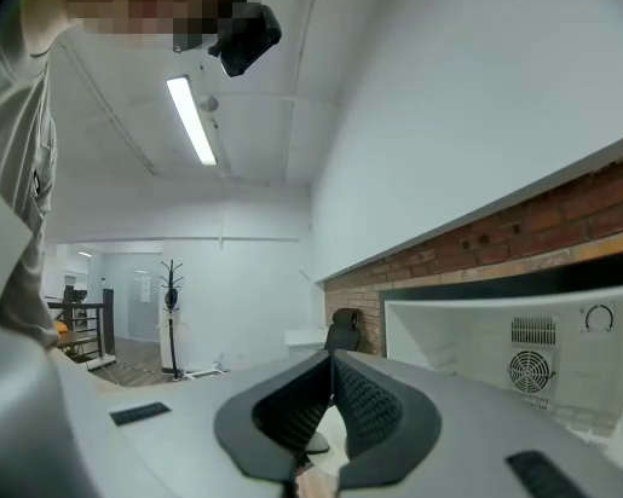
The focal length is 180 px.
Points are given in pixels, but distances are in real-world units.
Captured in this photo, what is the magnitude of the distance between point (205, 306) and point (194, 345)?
0.603 metres

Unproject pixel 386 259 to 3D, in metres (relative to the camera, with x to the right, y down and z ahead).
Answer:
(0.448, 0.058, 1.040)

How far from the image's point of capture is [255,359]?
2351 millimetres

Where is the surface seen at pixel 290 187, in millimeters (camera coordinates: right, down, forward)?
(-354, -1030, 3056)

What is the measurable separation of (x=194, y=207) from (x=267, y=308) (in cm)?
201.5

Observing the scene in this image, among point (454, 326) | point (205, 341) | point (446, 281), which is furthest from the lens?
point (205, 341)

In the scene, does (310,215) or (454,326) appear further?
(310,215)

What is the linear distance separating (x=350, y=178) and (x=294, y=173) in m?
1.691

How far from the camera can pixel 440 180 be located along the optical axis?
0.498 m

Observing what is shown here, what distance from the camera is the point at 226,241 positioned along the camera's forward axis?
8.914 feet

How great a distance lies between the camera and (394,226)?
0.758 m

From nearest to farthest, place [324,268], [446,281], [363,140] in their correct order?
[446,281]
[363,140]
[324,268]

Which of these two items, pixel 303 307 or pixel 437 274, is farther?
pixel 303 307

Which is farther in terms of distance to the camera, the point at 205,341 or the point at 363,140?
the point at 205,341

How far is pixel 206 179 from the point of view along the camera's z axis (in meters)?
2.895

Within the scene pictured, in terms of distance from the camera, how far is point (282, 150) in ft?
8.142

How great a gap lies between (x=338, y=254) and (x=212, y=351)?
231.8 centimetres

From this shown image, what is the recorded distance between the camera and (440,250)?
62.8 cm

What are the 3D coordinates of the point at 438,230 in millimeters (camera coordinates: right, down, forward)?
(428, -71, 538)

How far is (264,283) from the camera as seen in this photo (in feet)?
8.664

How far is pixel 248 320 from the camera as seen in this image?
2475mm

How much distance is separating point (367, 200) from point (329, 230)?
0.815 metres

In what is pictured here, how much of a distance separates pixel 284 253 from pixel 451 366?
2.608 metres
